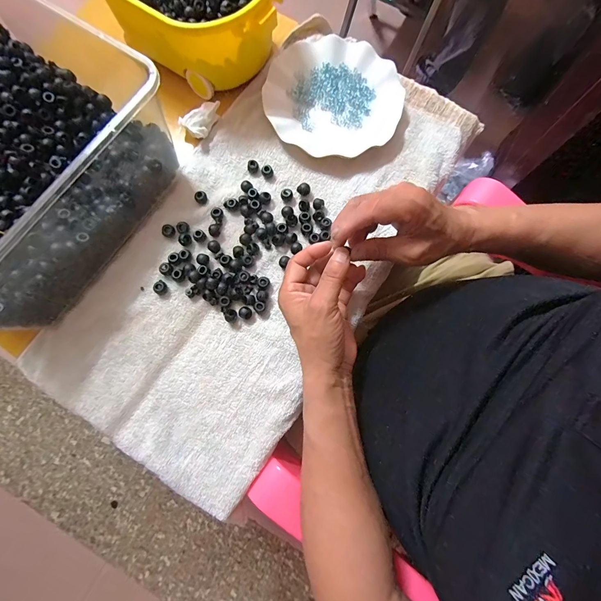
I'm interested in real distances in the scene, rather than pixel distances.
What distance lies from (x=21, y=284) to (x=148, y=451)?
21.4 centimetres

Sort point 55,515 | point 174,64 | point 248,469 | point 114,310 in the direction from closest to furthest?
point 248,469 < point 114,310 < point 174,64 < point 55,515

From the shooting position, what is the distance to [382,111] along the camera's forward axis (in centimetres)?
42.3

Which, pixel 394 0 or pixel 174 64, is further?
pixel 394 0

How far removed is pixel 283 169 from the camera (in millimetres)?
419

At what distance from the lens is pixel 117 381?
1.184ft

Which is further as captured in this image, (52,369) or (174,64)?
(174,64)

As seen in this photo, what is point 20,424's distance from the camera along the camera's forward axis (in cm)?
83.9

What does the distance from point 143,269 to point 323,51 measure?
38.6cm

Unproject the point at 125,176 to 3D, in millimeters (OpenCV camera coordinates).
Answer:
(-204, -144, 365)

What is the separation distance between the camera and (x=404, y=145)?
1.368 feet

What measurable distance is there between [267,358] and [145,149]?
0.917ft

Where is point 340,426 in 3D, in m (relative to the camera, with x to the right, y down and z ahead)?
(0.037, 0.119, 0.297)

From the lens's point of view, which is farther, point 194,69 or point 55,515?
point 55,515

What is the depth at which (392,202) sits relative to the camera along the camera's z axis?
0.894 feet

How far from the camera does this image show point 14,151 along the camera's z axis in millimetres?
359

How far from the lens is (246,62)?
0.40 meters

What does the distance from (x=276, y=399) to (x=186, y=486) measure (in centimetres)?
13.0

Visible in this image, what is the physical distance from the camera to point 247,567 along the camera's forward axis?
738 mm

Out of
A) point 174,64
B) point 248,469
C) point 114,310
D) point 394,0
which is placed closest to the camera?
point 248,469

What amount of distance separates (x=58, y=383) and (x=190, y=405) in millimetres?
155

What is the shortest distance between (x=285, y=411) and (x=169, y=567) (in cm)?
71.8

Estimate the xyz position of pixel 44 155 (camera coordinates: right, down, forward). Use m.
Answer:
(-0.301, -0.171, 0.369)
